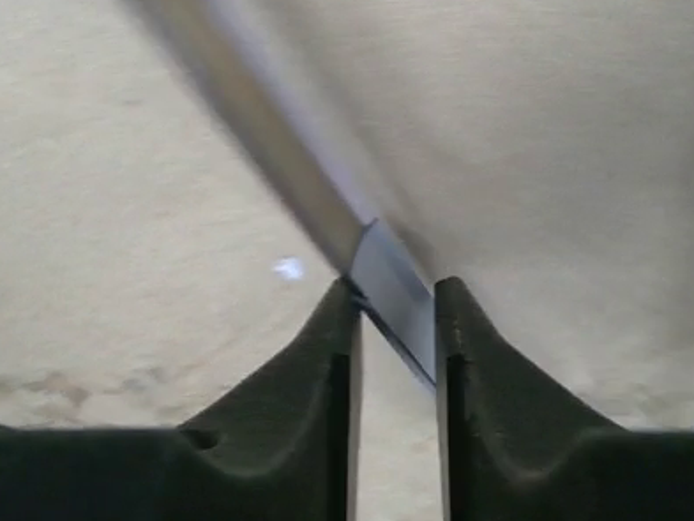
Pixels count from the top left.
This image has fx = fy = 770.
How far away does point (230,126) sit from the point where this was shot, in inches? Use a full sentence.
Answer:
Point (230,126) lies at roughly 5.6 inches from the camera.
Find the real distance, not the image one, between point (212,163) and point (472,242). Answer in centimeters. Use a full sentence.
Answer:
The Euclidean distance from point (212,163) to point (472,242) measures 5.3 centimeters.
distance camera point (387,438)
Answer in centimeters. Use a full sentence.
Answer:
The camera sees point (387,438) at a depth of 19.7 centimeters.
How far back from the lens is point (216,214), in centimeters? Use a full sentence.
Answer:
Relative to the camera, point (216,214) sits at a depth of 15.6 centimeters.
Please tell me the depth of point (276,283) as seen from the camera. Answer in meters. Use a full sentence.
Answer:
In this image, the depth of point (276,283) is roughly 0.166 meters.
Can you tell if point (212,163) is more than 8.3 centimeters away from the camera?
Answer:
Yep.
